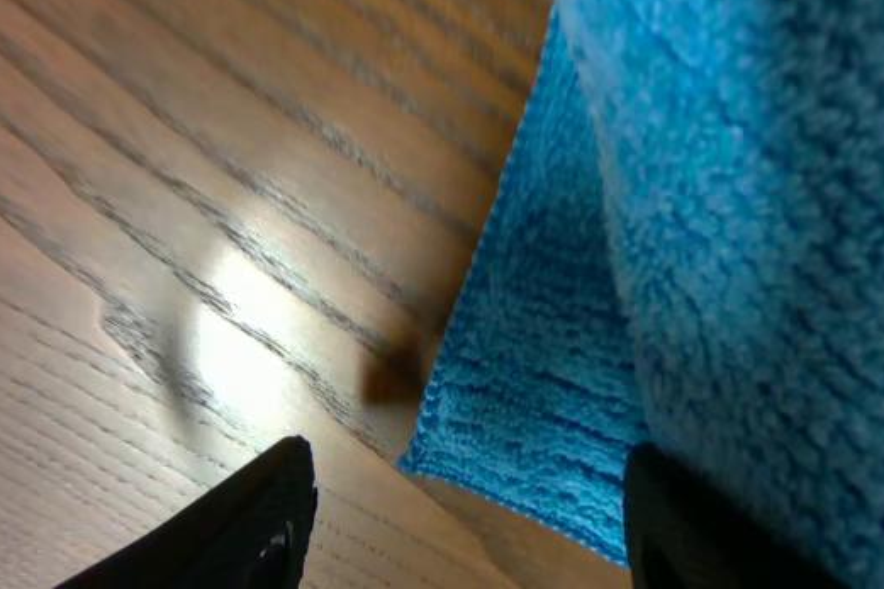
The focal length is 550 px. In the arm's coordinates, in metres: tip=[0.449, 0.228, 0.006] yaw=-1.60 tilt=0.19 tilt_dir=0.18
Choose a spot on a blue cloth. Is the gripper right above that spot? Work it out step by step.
Blue cloth: at (737, 301)
Going straight down, the gripper lands at: (469, 441)
Error right in the image ≈ 0.040 m
Error up in the image ≈ 0.034 m
Image right, in the arm's axes = (cos(yaw), sin(yaw)) = (cos(-1.60), sin(-1.60)) = (-0.029, -1.000)
Image up, in the arm's axes = (-sin(yaw), cos(yaw)) = (1.000, -0.029)
Move = error right × image right + error up × image up = 0.040 × (-0.029, -1.000) + 0.034 × (1.000, -0.029) = (0.033, -0.041) m
Goal = tip + move = (0.449, 0.228) + (0.033, -0.041) = (0.482, 0.187) m
Length of the move = √(0.033² + (-0.041)²) = 0.053 m
Lined up (within 0.02 m)? 0.053 ≥ 0.02, so no
